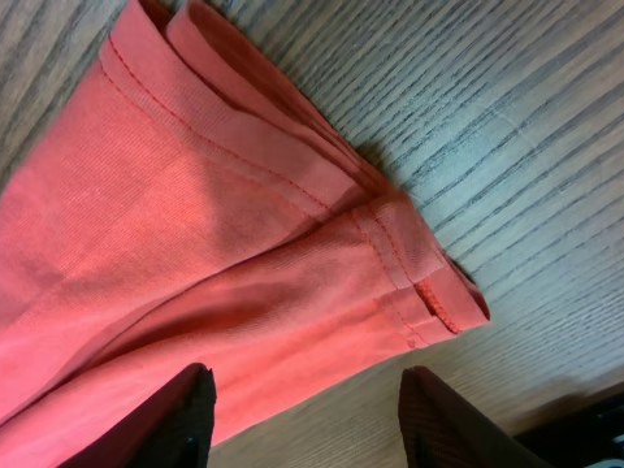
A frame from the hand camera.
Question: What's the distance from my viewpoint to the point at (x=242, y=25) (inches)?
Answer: Maybe 4.5in.

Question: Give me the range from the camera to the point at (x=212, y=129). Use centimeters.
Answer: I'd say 12.5cm.

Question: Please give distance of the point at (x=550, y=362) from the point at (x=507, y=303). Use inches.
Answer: About 2.3in, straight-line.

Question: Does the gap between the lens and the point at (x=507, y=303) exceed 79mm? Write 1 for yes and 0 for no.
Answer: 1

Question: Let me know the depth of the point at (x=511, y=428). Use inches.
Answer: The depth is 9.7in.

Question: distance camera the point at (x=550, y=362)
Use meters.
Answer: Roughly 0.218m.

